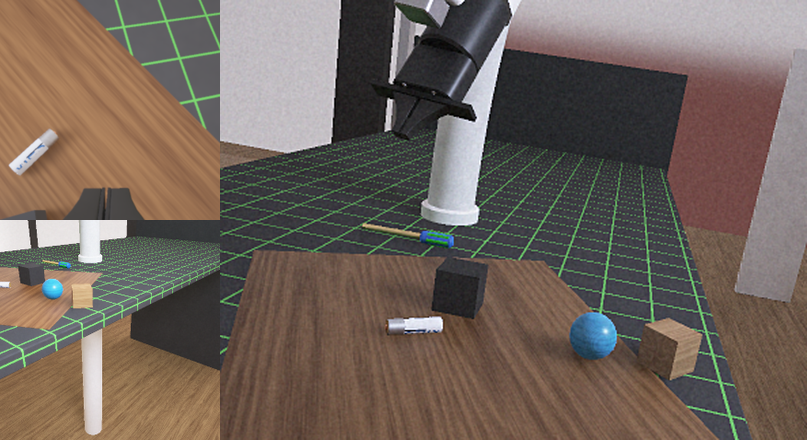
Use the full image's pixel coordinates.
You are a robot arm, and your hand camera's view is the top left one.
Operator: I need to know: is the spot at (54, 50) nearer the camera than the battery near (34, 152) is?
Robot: No.
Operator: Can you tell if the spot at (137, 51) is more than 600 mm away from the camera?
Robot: No.
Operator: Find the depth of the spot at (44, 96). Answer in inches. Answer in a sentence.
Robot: The distance from the camera to the spot at (44, 96) is 11.7 in.
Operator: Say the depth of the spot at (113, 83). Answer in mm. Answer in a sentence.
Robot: From the viewpoint of this photo, the spot at (113, 83) is 305 mm away.
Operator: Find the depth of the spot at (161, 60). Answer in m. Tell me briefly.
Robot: The spot at (161, 60) sits 0.319 m from the camera.
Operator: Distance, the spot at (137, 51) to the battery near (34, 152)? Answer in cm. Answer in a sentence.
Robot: A straight line from the spot at (137, 51) to the battery near (34, 152) would be 16.6 cm long.
